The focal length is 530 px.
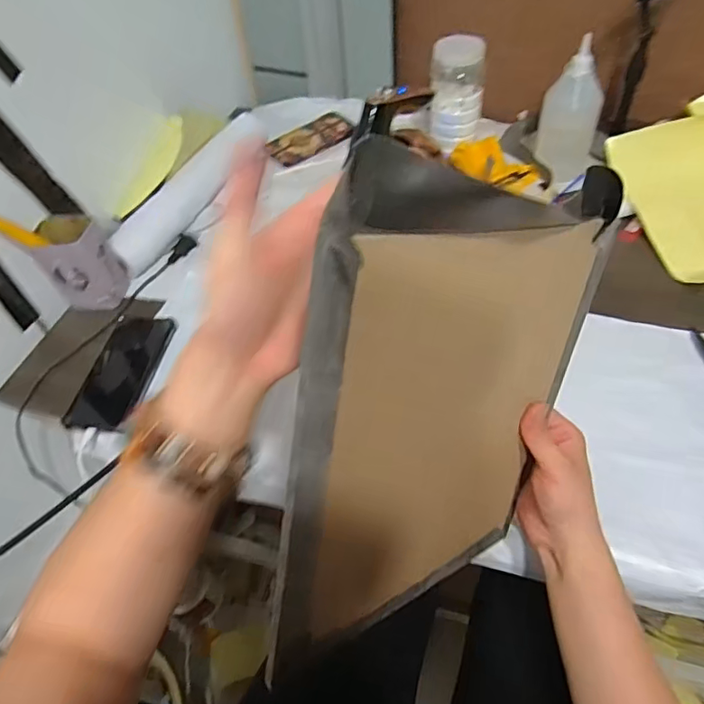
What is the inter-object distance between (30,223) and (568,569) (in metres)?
0.703

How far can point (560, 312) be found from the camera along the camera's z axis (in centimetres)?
37.1

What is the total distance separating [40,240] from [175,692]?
697mm

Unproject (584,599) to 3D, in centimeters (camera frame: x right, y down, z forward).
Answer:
(17.2, 18.3, 39.5)

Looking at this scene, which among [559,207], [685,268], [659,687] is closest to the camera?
[559,207]

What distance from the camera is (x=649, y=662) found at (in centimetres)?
37.4

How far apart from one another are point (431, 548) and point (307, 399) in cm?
22.3

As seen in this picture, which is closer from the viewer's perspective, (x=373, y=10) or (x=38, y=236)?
(x=38, y=236)

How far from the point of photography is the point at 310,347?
24.1cm

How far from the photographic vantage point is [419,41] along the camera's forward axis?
88.0cm

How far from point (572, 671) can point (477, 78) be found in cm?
74.4

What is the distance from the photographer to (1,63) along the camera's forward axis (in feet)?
1.977

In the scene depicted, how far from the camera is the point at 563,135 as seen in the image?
29.63 inches

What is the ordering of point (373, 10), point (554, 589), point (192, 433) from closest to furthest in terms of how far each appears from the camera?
point (192, 433) → point (554, 589) → point (373, 10)

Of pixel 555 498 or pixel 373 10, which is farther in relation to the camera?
pixel 373 10

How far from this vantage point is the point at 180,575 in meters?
0.348

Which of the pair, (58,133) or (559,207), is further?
(58,133)

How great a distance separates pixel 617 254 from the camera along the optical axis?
0.704 metres

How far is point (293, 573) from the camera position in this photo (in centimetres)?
30.4

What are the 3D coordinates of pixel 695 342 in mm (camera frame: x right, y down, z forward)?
(390, -11, 594)

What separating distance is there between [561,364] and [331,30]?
0.757 meters

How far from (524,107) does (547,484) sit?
716mm

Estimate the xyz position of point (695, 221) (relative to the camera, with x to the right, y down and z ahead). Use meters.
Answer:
(0.442, -0.168, 0.667)
